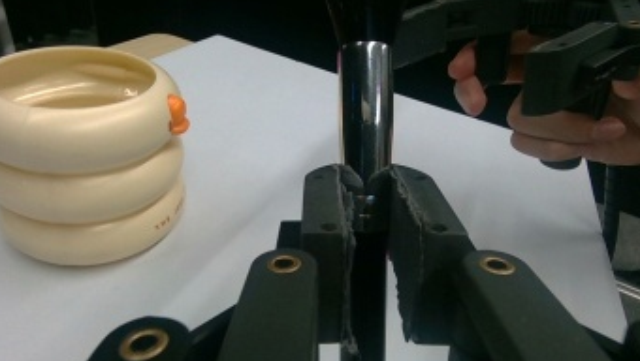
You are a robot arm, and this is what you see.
Input: Let me know the depth of the spot at (x=221, y=179). I need it in inches. Roughly is fine.
Output: 13 inches
Input: What's the range from the camera to the spot at (x=215, y=81) in inches? Roughly is fine.
Output: 18 inches
Input: How far does the spot at (x=460, y=235) lie from the point of view of this shot in inches? Roughly is fine.
Output: 3 inches
Input: Estimate how far from the lens the spot at (x=91, y=91) is. I need it in inches. Roughly is fine.
Output: 10 inches
Input: Report the depth value at the spot at (x=563, y=179). I need it in inches. Roughly is fine.
Output: 16 inches
